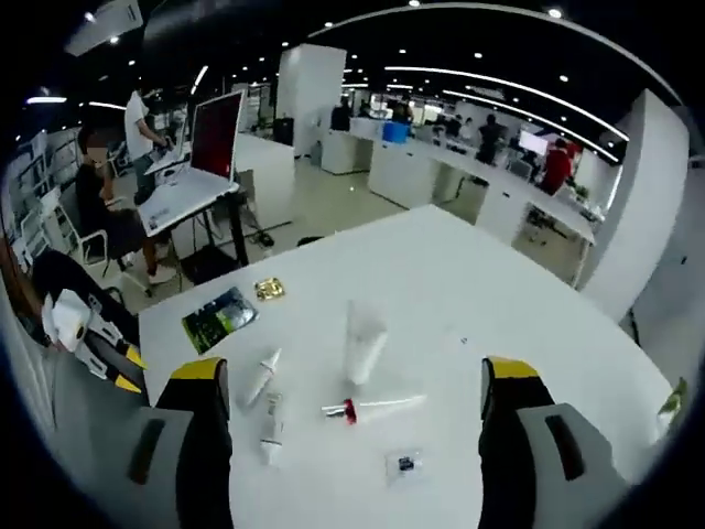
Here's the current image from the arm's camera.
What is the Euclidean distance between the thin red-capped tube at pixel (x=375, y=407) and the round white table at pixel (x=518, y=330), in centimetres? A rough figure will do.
40 centimetres

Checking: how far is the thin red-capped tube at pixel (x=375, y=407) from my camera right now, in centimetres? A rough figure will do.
32 centimetres

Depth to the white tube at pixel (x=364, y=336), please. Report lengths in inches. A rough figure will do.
10 inches

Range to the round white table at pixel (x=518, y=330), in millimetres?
453 millimetres

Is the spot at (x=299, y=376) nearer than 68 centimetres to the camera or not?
yes

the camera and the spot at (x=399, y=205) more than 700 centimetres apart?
no

